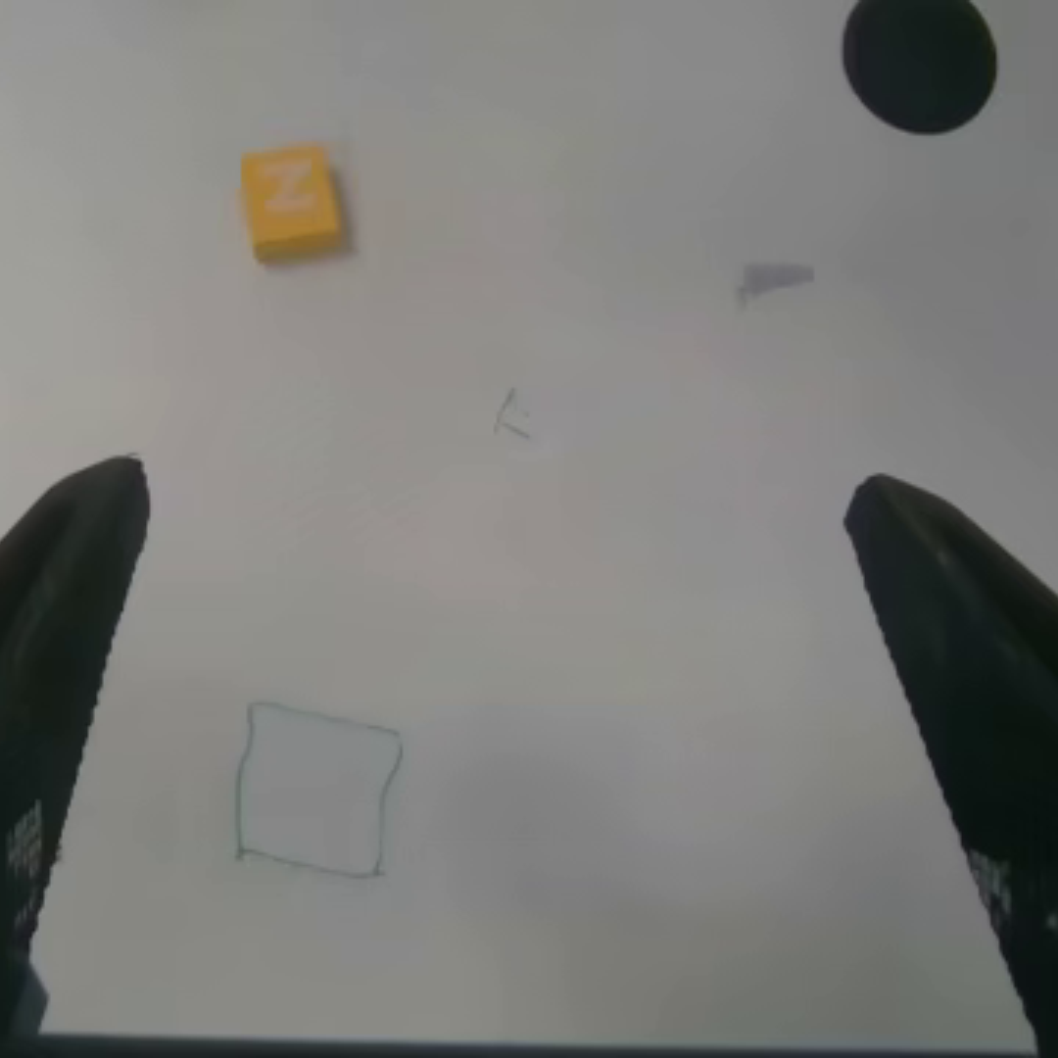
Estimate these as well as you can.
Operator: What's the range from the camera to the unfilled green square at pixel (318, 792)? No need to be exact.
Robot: It's about 12 in away.
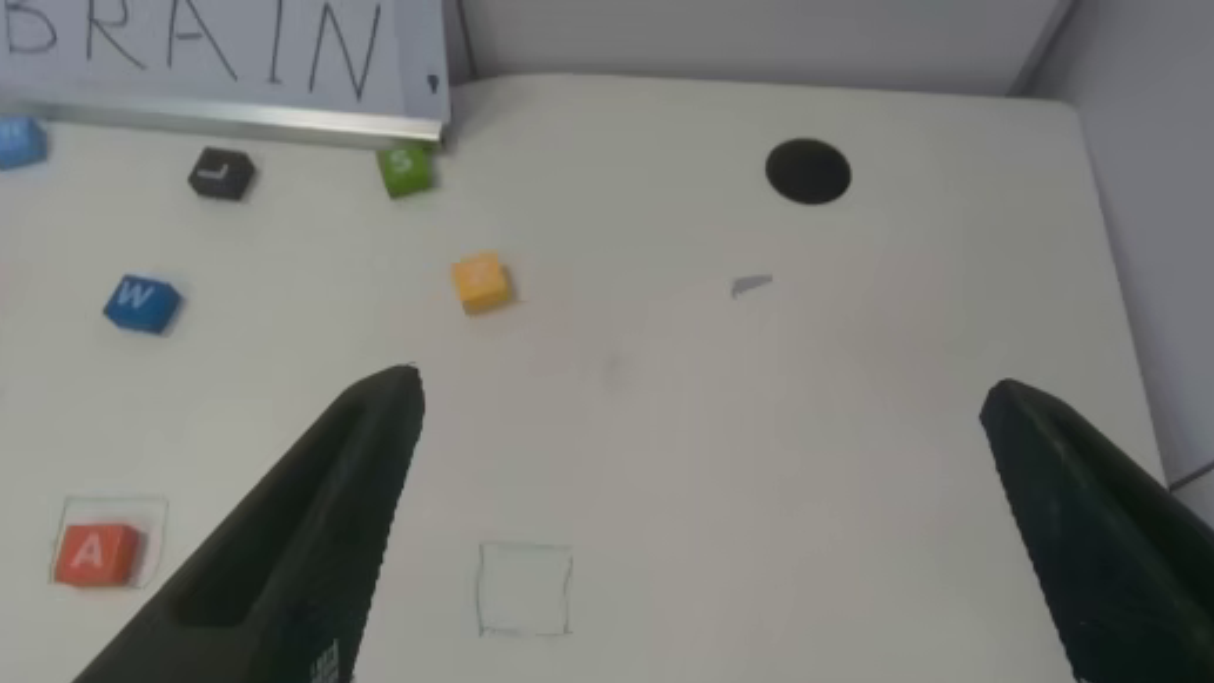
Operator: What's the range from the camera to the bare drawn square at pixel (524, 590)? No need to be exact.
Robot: It's about 16 in away.
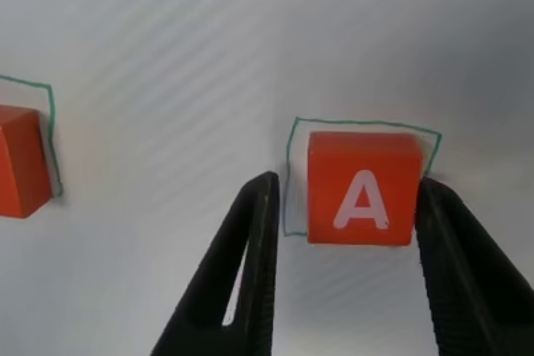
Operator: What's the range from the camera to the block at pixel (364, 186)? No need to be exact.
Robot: It's about 4 in away.
